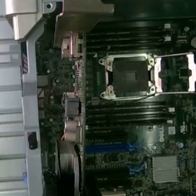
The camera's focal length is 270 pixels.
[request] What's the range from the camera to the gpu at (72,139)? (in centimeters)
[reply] Somewhere near 15.2 centimeters.
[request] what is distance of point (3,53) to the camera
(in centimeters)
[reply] That's 43.6 centimeters.
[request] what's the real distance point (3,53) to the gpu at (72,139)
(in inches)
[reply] Around 13.2 inches.
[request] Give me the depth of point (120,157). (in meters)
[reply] Its depth is about 0.459 meters.
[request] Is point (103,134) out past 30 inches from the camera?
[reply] no
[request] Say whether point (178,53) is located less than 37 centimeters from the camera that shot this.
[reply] no
